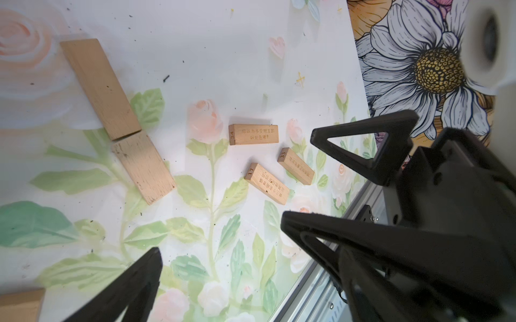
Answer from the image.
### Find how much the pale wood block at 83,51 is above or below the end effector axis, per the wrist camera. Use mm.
92 mm up.

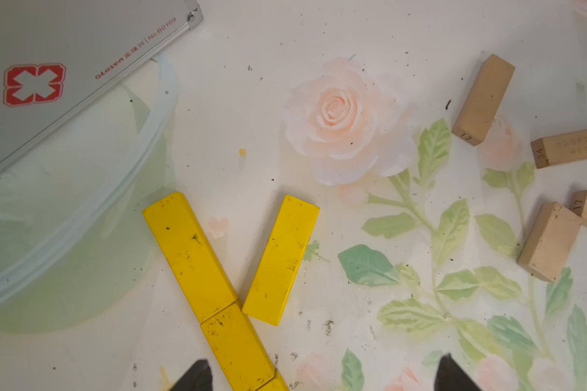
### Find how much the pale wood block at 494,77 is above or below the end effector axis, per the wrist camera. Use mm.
52 mm up.

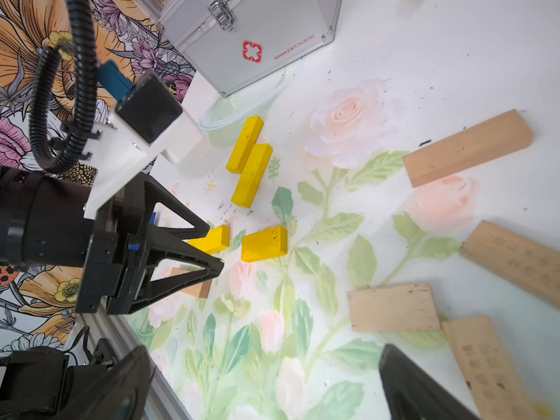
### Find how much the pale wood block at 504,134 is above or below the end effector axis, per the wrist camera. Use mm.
63 mm up.

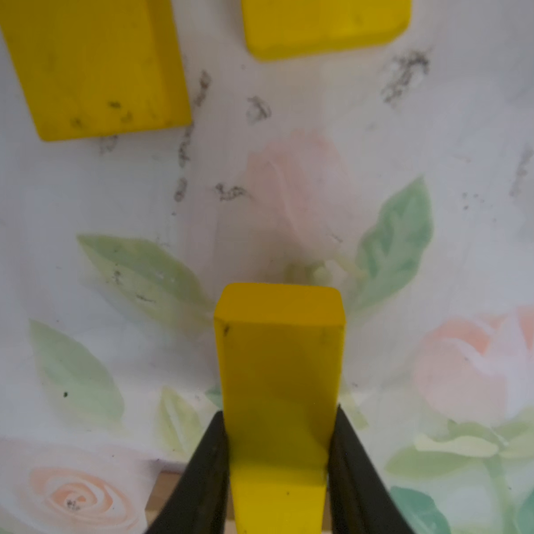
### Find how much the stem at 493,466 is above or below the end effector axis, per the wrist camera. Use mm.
27 mm down.

